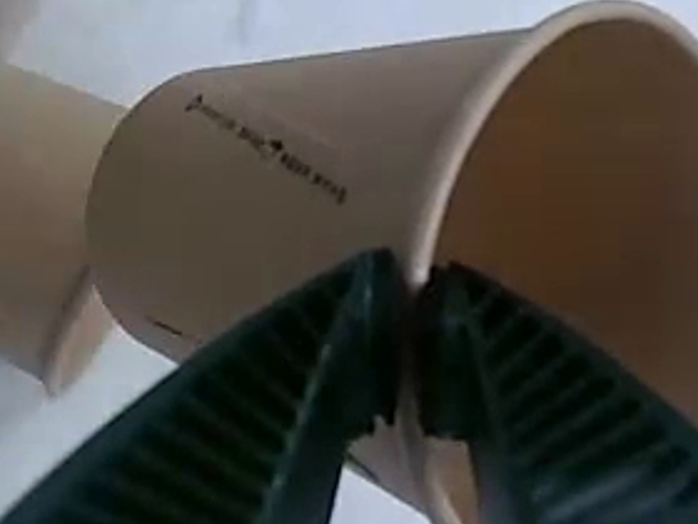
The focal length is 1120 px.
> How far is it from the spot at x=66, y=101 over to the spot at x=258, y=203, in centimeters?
About 11.5 centimeters.
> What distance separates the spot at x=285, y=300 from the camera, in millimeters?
About 126 millimeters.
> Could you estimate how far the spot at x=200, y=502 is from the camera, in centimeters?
About 9.8 centimeters.
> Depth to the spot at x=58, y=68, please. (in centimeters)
About 33.4 centimeters.
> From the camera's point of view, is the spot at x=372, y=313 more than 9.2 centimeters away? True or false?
True.
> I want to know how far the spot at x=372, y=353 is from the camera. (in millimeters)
About 126 millimeters.
